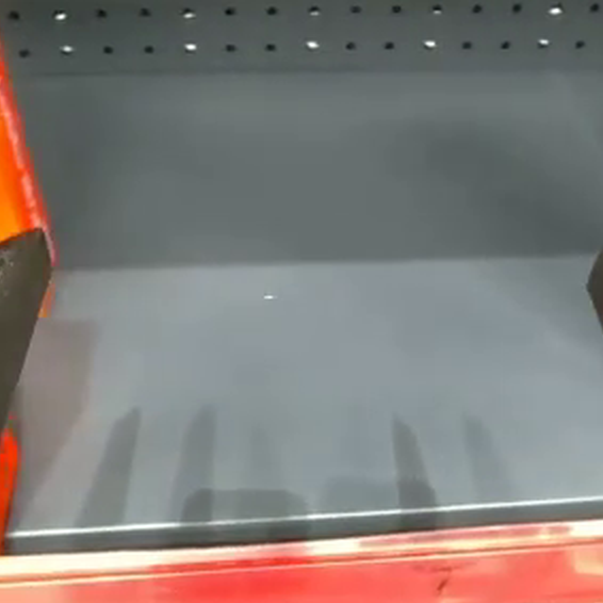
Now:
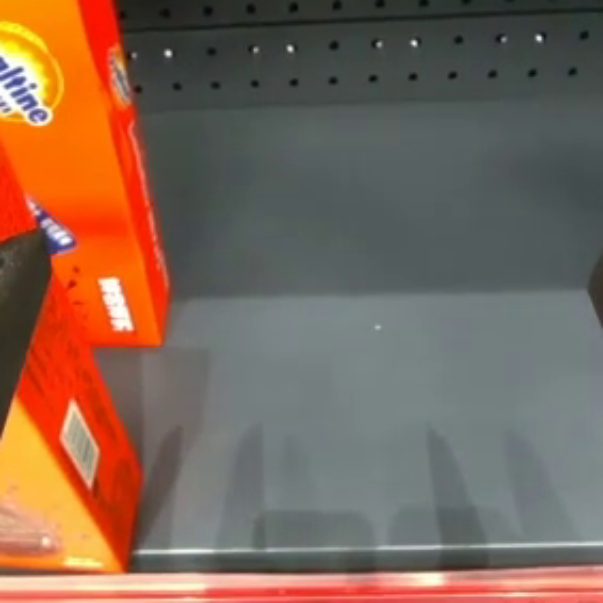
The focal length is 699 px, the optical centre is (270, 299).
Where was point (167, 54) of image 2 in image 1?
[57, 16]
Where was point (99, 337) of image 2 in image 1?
out of view
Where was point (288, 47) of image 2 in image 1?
[184, 12]
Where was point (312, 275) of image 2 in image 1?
[203, 246]
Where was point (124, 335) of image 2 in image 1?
hidden
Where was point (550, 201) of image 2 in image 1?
[443, 172]
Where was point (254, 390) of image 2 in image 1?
[140, 365]
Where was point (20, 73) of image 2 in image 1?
out of view
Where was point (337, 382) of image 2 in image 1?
[226, 354]
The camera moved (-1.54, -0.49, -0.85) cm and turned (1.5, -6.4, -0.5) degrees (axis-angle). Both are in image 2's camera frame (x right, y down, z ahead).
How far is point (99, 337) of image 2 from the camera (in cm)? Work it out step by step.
Match in image 1: out of view, so can't triangulate
Depth by eye: about 32.5 cm
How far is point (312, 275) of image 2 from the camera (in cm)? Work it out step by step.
Match in image 1: (203, 246)
Lens distortion: small
With the camera's turn undone = (203, 246) rotated by (-1.5, 6.4, 0.5) degrees = (282, 264)
Disparity in x = 282 - 312 = -30 px
Pixels from centre = 282 - 270 = 12 px
Depth = (focal length * move right - pixels from centre * move ahead) / disparity = (699 * (-1.54) - 12 * (-0.85)) / (-30) = (-1076.46 - (-10.2)) / (-30) = -1066.26 / (-30) = 35.5 cm
